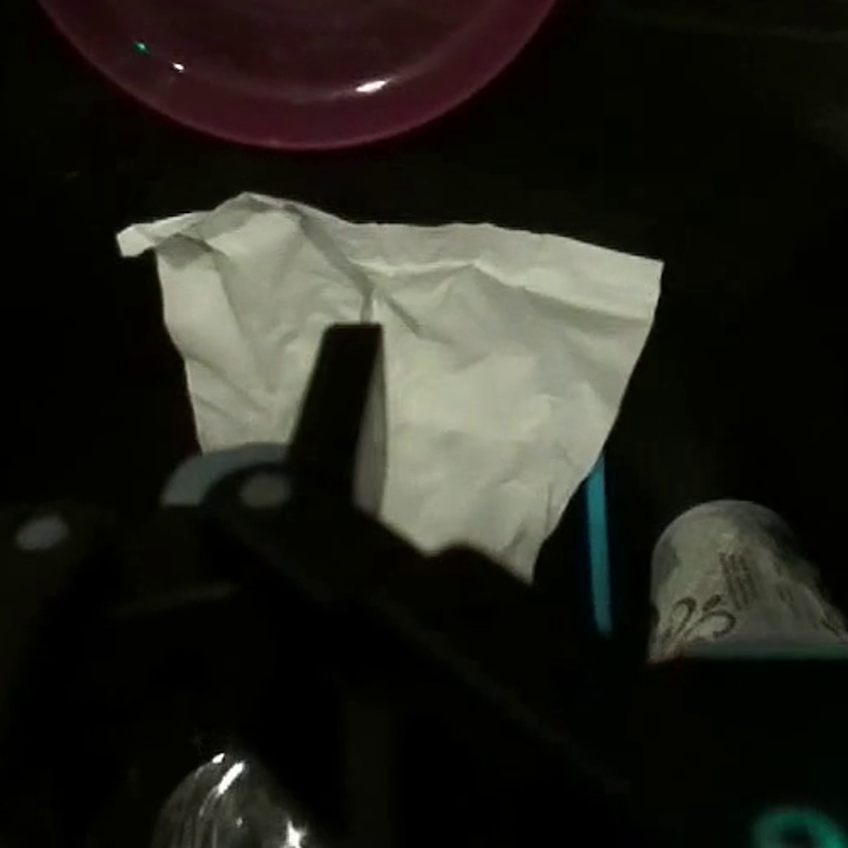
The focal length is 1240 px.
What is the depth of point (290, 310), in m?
0.444
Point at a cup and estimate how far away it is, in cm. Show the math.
Location: (732, 578)
Endpoints: (650, 583), (817, 574)
Apparent size = sqrt((817 - 650)**2 + (583 - 574)**2) = 167 px
True size ~ 6.0 cm
Depth = focal length * true size / apparent size = 1240 * 6.0 / 167 = 44.6 cm
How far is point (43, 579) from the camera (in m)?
0.101
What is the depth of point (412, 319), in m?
0.443
